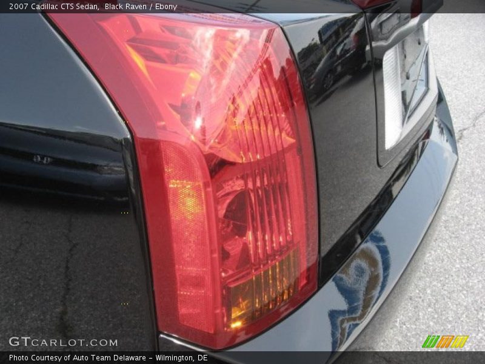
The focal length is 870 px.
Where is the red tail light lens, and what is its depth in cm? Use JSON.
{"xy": [214, 164], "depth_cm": 104.8}
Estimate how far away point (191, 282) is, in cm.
109.9
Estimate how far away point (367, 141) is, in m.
1.302
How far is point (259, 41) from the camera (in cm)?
107.5
